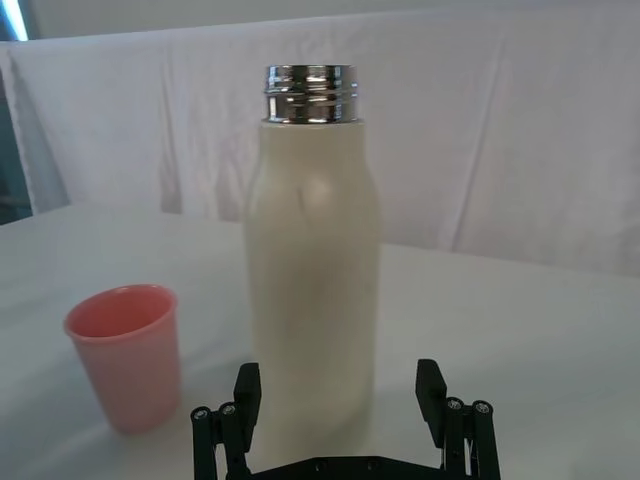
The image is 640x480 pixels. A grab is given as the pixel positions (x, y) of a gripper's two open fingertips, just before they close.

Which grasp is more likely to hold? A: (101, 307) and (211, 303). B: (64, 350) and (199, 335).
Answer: B

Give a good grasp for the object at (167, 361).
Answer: [[55, 368], [197, 327]]

